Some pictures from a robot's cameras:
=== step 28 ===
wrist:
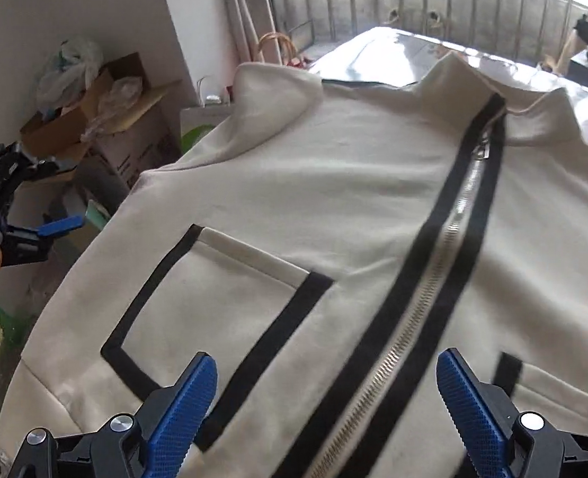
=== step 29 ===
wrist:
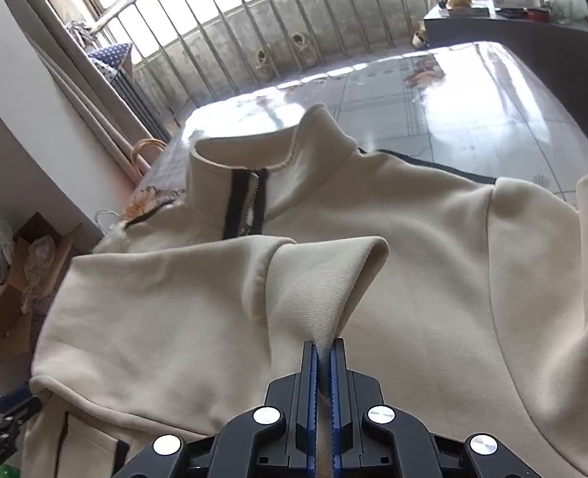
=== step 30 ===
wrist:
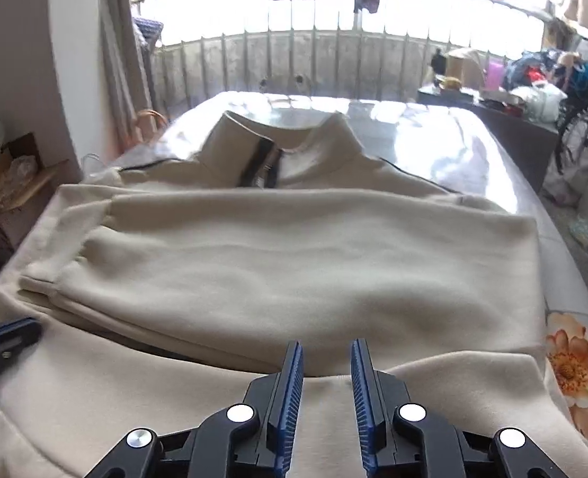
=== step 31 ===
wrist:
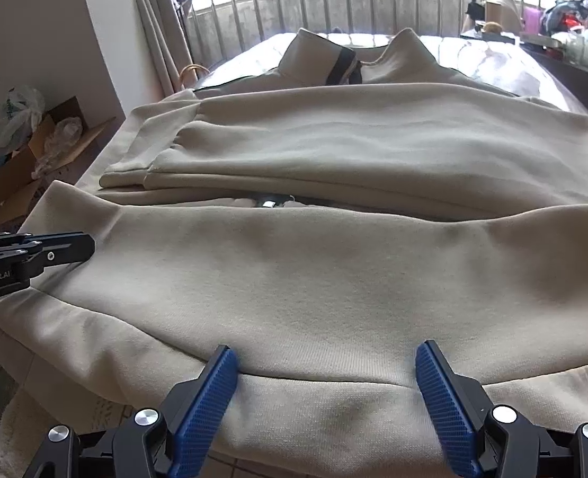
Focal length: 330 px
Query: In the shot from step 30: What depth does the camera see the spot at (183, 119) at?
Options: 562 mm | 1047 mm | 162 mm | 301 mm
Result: 562 mm
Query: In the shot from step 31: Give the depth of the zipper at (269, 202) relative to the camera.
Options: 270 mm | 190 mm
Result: 190 mm
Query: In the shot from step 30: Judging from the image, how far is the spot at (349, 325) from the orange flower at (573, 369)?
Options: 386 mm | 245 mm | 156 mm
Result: 156 mm
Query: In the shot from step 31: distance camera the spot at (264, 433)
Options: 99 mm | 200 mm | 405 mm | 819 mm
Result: 99 mm
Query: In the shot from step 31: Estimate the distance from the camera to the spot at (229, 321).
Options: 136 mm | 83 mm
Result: 136 mm
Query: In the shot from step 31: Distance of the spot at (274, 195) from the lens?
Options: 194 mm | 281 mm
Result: 194 mm
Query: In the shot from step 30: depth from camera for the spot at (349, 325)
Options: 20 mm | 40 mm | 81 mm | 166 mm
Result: 166 mm
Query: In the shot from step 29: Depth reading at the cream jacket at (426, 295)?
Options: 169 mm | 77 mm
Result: 169 mm
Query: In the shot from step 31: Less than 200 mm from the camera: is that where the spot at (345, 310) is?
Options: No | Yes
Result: Yes
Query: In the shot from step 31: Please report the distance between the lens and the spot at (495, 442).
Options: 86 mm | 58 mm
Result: 58 mm
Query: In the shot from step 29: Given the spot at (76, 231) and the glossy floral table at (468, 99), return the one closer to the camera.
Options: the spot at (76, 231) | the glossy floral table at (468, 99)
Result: the glossy floral table at (468, 99)
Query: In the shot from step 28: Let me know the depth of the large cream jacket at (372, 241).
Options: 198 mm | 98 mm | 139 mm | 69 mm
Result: 198 mm
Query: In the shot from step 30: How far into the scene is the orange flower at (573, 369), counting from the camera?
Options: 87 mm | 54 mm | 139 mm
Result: 139 mm
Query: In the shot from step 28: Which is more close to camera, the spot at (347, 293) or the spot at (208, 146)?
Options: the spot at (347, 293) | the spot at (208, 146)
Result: the spot at (347, 293)
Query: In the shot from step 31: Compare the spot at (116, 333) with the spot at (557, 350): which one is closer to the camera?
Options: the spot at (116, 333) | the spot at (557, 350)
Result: the spot at (557, 350)
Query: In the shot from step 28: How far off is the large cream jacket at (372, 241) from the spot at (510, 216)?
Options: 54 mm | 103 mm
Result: 103 mm
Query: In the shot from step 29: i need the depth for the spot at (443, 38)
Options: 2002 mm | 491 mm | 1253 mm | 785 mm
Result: 785 mm
